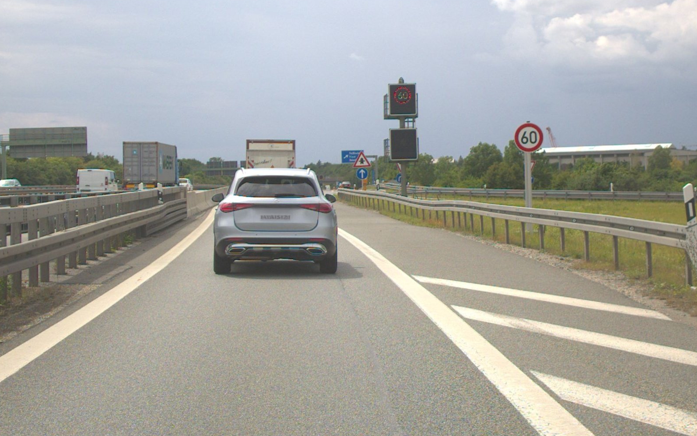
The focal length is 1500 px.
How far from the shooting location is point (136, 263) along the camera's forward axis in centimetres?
2701

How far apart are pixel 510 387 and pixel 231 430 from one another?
2625mm

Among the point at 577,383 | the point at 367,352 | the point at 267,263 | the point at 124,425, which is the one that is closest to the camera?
the point at 124,425

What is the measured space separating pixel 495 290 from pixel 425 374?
8.49 meters

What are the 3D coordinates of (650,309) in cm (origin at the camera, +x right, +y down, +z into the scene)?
(352, 106, 1762)

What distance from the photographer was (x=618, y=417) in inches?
379

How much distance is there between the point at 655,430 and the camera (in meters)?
9.18

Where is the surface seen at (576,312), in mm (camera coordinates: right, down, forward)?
(2561, 1058, 16979)

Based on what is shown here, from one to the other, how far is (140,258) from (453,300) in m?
11.0

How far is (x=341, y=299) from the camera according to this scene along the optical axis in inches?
743

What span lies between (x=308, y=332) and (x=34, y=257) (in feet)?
12.9

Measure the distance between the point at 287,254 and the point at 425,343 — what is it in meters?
7.77

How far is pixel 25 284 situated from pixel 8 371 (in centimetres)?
672

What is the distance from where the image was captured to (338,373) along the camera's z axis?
11531mm

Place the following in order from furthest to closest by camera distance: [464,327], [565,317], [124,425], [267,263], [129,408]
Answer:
[267,263]
[565,317]
[464,327]
[129,408]
[124,425]

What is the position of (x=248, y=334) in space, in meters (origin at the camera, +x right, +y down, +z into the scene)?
(-0.97, 1.13, 14.66)

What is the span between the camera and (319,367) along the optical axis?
39.3ft

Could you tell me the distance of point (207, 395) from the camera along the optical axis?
34.3ft

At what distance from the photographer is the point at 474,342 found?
13.9 metres

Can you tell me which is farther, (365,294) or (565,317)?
(365,294)

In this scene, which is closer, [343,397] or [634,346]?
[343,397]

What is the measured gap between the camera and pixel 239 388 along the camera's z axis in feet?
35.7

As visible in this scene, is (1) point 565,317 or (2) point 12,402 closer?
(2) point 12,402
